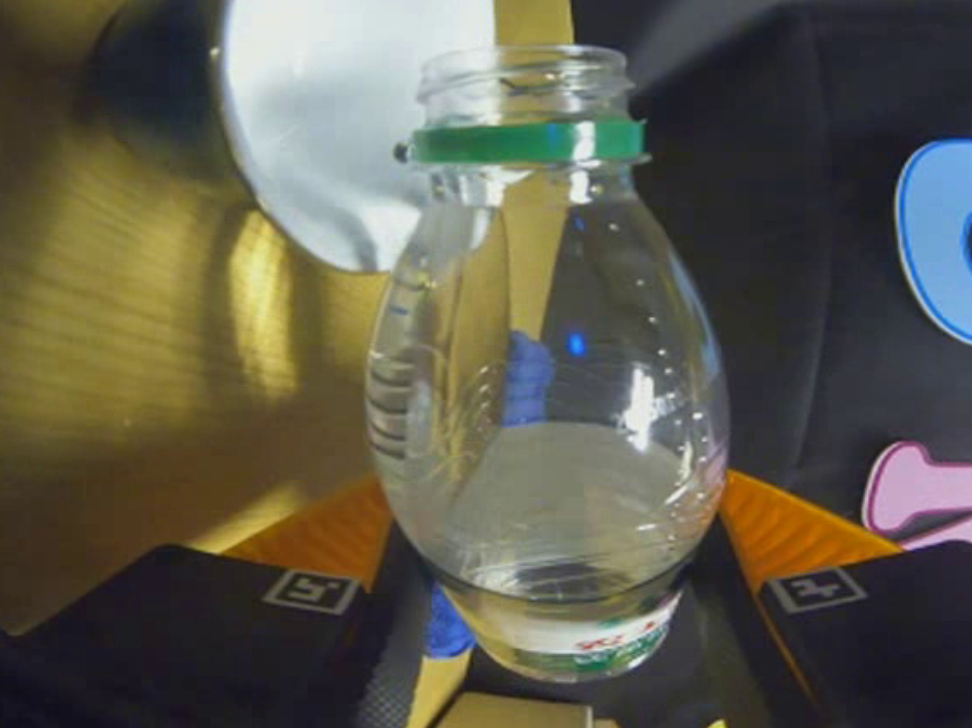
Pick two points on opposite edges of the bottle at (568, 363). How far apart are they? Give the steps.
Actual size ≈ 6.0 cm
Endpoints: (366, 381), (717, 350)
Size in pixels = sqrt((717 - 366)^2 + (381 - 350)^2) = 352 px
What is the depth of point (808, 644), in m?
0.061
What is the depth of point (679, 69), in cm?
62.8
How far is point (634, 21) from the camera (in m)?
0.567
